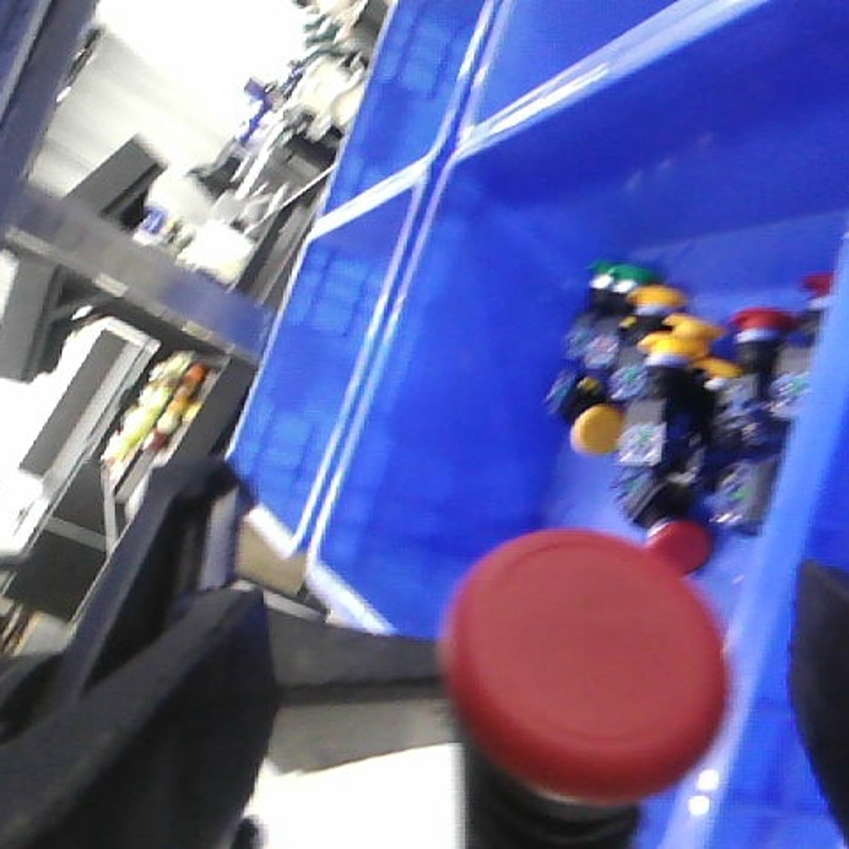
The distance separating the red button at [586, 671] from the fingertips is 0.014 m.
